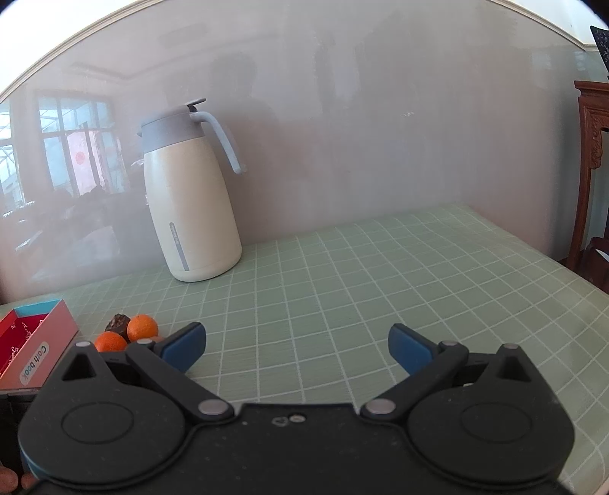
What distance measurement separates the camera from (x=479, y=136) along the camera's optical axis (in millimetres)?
485

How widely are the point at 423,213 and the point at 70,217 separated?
2.403 ft

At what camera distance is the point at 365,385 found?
0.20 m

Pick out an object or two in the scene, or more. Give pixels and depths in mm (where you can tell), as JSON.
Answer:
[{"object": "oranges", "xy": [142, 328], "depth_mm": 271}, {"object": "wooden chair", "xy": [585, 152]}, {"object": "box", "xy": [38, 343]}]

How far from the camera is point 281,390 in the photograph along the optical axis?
216 millimetres

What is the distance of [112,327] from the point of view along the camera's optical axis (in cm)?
28.6

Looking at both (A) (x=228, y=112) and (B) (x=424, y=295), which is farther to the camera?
(A) (x=228, y=112)

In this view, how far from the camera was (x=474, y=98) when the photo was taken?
0.45 metres

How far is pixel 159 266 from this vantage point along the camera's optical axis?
49.4cm

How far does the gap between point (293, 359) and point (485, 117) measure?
2.035 ft

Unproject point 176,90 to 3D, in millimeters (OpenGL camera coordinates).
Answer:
(-217, 298, -401)

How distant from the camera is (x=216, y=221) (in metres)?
0.40

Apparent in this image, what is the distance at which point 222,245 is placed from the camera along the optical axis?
411 mm

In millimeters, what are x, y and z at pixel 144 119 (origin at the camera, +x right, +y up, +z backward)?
(-220, 199, -324)

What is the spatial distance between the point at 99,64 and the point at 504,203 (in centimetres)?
95.0

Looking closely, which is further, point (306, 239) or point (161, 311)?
point (306, 239)

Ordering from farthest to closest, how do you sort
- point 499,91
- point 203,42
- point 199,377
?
point 499,91
point 203,42
point 199,377

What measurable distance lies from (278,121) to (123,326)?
1.302 ft
